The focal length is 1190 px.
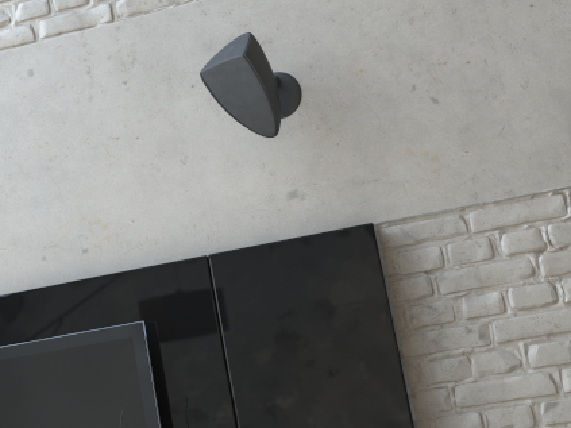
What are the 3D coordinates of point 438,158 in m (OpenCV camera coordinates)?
(0.43, -0.16, 3.46)

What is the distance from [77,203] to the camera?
3651 millimetres

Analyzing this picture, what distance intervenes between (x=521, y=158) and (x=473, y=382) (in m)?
0.63

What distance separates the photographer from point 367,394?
3346 mm

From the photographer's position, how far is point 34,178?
369cm

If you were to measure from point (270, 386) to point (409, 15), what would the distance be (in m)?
1.14

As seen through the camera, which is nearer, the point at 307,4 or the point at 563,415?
the point at 563,415

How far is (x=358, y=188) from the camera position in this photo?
3.49 meters

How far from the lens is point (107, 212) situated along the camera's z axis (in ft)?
11.9

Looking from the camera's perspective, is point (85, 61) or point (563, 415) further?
point (85, 61)

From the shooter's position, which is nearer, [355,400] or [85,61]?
[355,400]

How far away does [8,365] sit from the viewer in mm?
3482

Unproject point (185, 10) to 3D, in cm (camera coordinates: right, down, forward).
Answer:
(-31, -63, 364)

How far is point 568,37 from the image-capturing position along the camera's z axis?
342 centimetres

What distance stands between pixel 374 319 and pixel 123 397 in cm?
74

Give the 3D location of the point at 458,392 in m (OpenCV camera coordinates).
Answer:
(0.47, 0.49, 3.40)

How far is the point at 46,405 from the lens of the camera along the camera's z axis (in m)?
3.45

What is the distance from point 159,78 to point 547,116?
3.71 feet

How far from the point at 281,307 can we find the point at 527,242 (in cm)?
69

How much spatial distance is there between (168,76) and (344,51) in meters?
0.54

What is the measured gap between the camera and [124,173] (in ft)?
11.9
